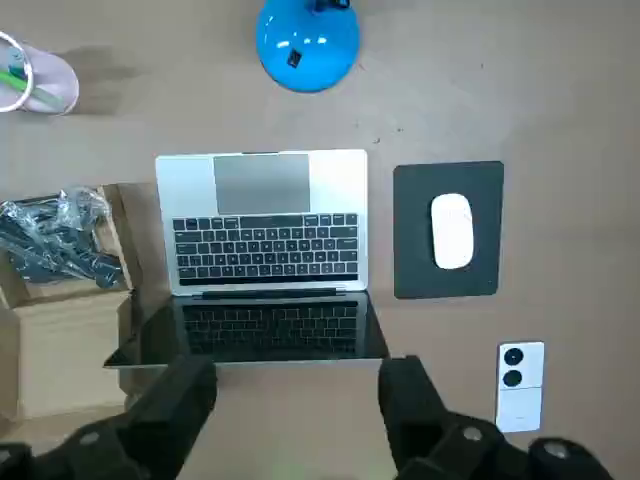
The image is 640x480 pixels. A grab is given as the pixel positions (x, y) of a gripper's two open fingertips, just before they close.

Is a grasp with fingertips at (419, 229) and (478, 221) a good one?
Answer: Yes

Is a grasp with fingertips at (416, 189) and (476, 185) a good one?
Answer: No

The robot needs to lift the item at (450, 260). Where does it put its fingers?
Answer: [[423, 233], [474, 228]]

